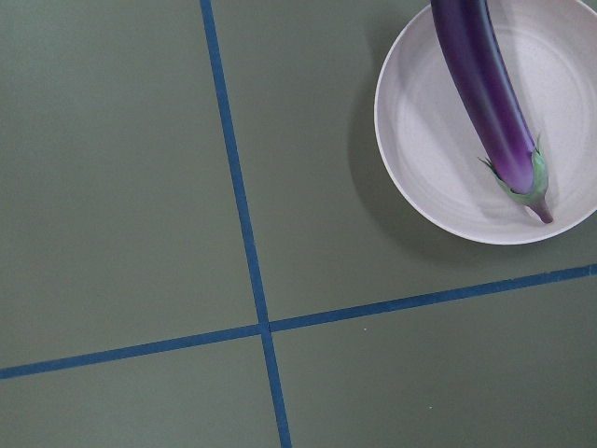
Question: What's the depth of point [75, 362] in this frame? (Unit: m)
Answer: 0.417

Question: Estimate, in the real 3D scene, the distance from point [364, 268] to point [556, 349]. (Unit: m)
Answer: 0.196

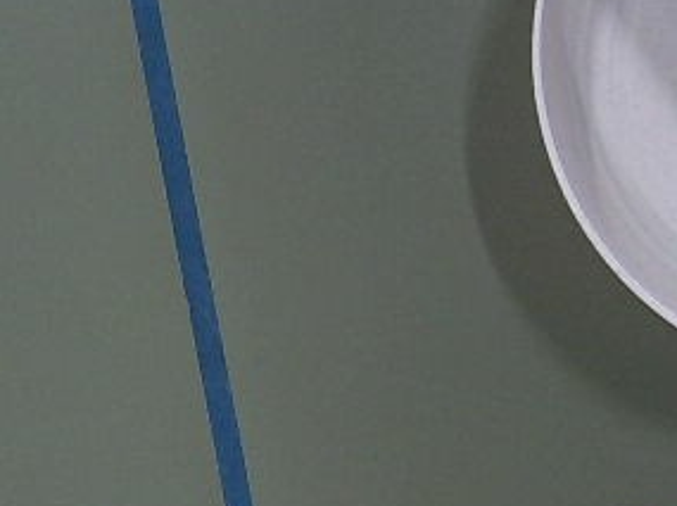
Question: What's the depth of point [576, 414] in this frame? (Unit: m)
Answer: 0.407

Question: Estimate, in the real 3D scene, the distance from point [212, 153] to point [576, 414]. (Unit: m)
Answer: 0.167

